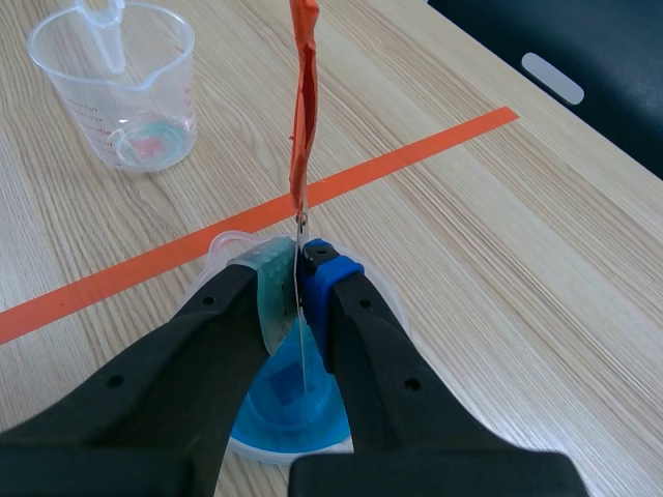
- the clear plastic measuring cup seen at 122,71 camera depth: 299 mm.
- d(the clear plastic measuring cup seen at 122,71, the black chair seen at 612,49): 547 mm.
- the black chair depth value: 493 mm.
